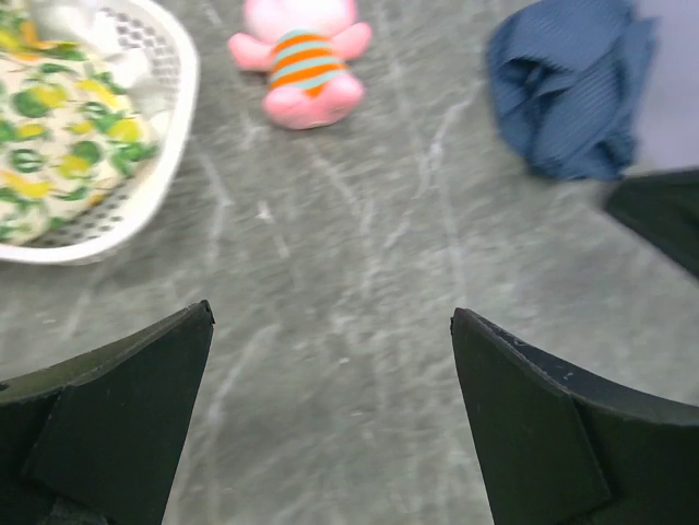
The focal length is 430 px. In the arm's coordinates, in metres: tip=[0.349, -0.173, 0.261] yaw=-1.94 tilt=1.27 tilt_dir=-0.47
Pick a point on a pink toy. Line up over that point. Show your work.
Pink toy: at (301, 41)
Spot straight below the gripper: (251, 385)
Gap right in the picture ~ 0.010 m
Gap up in the picture ~ 0.319 m
Picture right, in the arm's axes = (cos(yaw), sin(yaw)) = (cos(-1.94), sin(-1.94)) = (-0.361, -0.933)
Picture up, in the arm's axes = (-sin(yaw), cos(yaw)) = (0.933, -0.361)
Move = gap right * picture right + gap up * picture up = 0.010 * (-0.361, -0.933) + 0.319 * (0.933, -0.361) = (0.294, -0.124) m
Target = tip + move = (0.349, -0.173) + (0.294, -0.124) = (0.643, -0.297) m
Length of the move = sqrt(0.294**2 + (-0.124)**2) = 0.319 m
Lined up before the move (within 0.02 m)? 0.319 >= 0.02, so no
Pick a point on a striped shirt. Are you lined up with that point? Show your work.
Striped shirt: at (307, 65)
Spot straight below the gripper: (251, 385)
Gap right in the picture ~ 0.017 m
Gap up in the picture ~ 0.292 m
Picture right, in the arm's axes = (cos(yaw), sin(yaw)) = (cos(-1.94), sin(-1.94)) = (-0.361, -0.933)
Picture up, in the arm's axes = (-sin(yaw), cos(yaw)) = (0.933, -0.361)
Move = gap right * picture right + gap up * picture up = 0.017 * (-0.361, -0.933) + 0.292 * (0.933, -0.361) = (0.266, -0.121) m
Target = tip + move = (0.349, -0.173) + (0.266, -0.121) = (0.615, -0.294) m
Length of the move = sqrt(0.266**2 + (-0.121)**2) = 0.292 m
Lined up (within 0.02 m)? 0.292 >= 0.02, so no
